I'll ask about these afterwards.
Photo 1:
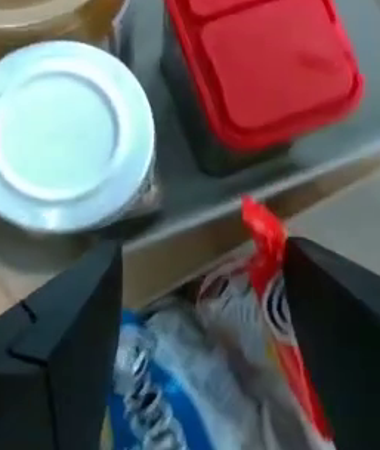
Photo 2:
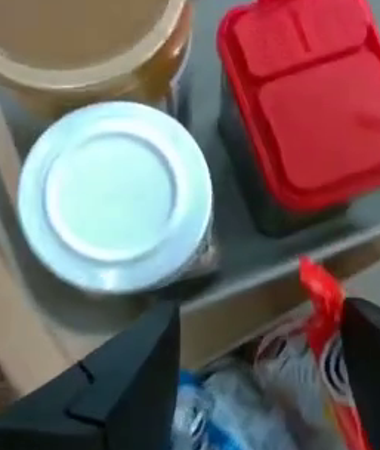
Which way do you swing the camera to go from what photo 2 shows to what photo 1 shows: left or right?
right

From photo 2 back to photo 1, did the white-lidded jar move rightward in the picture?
no

